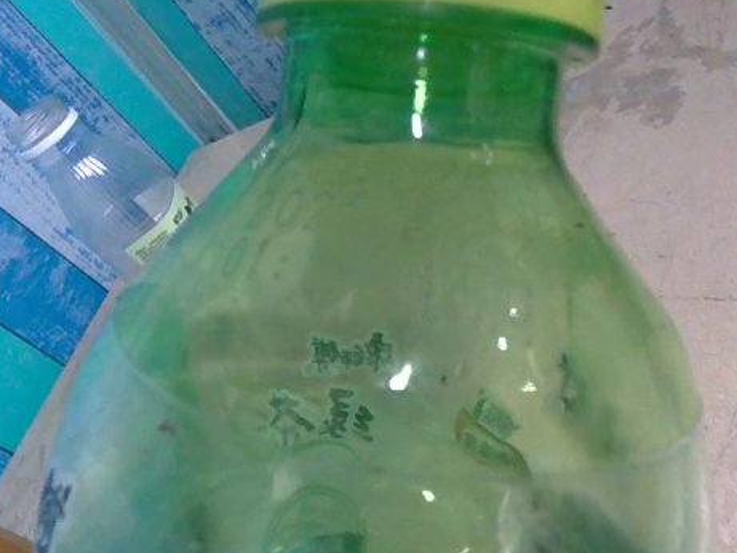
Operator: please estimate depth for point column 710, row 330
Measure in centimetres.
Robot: Close to 27.2 centimetres.
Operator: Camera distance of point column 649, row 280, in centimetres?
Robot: 30.7 centimetres or so.
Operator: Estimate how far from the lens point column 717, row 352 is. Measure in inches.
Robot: Around 10.4 inches.
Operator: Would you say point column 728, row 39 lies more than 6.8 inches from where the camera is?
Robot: Yes
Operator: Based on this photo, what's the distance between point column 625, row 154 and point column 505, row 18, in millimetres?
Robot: Roughly 341 millimetres in a straight line.
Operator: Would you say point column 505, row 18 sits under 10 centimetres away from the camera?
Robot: Yes
